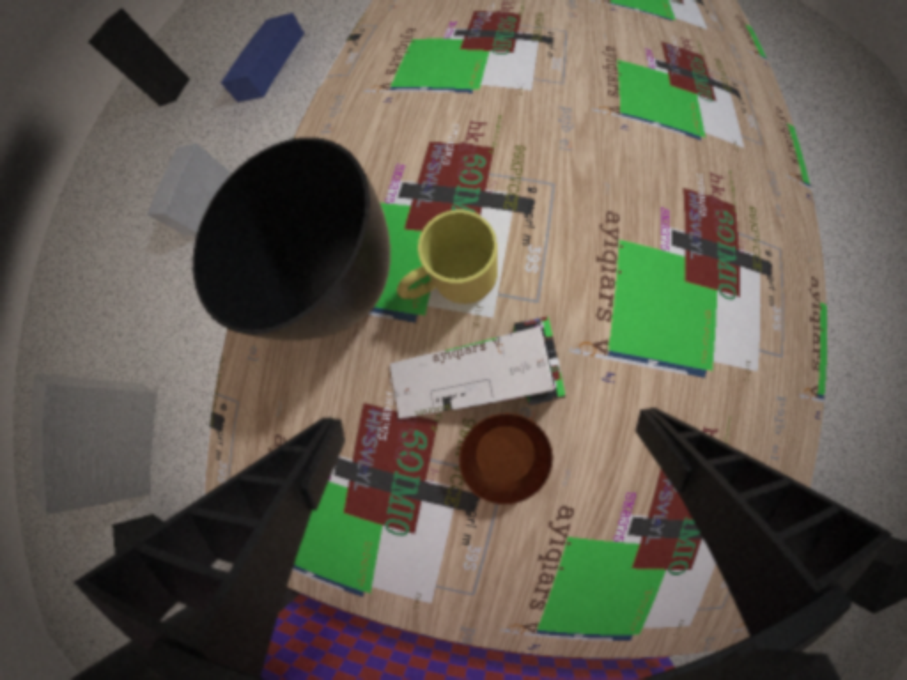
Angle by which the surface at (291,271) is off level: 1°
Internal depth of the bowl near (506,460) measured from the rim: 3.0 cm
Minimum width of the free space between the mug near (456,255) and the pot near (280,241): 1.7 cm
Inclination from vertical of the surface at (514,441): 90°
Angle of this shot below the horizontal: 79°
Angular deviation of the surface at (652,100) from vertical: 90°
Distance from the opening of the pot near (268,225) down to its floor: 13.6 cm
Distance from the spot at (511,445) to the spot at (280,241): 36.9 cm
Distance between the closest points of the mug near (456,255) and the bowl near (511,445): 12.2 cm
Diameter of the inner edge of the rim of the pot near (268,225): 19.1 cm
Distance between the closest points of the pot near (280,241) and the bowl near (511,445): 15.7 cm
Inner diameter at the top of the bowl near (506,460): 9.1 cm
